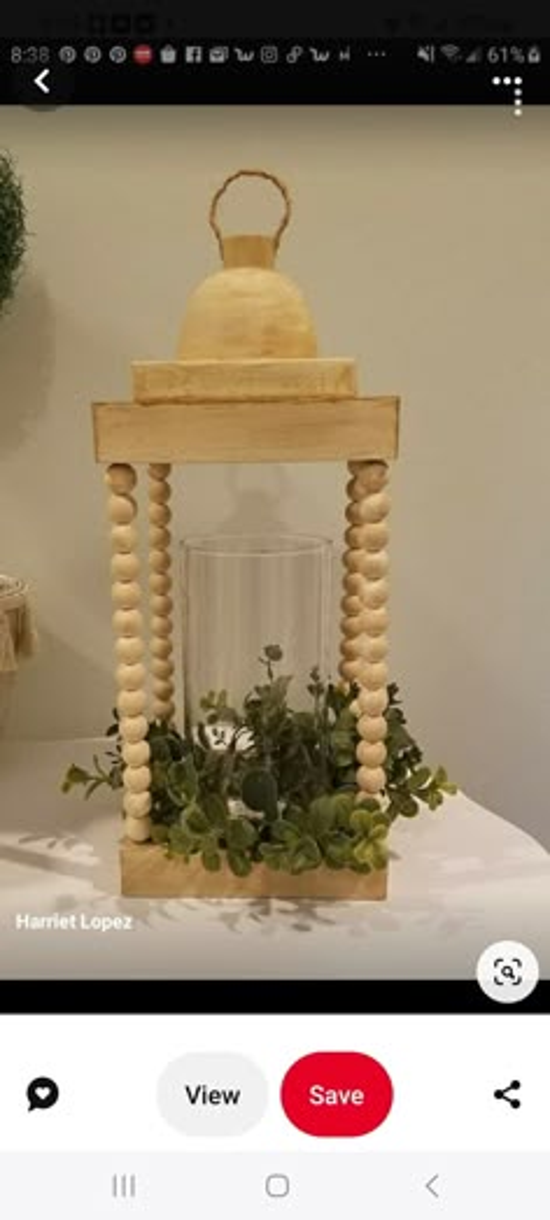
| the dome-shaped wooden top @ column 248, row 301 distance to camera (cm) | 90 |
| camera depth of the green foliage @ column 273, row 781 (cm) | 92 |
| the clear glass vase @ column 252, row 620-point column 168, row 282 closer to camera | clear glass vase @ column 252, row 620 |
| proximity winner point column 283, row 199 vs point column 306, row 578 | point column 306, row 578 |
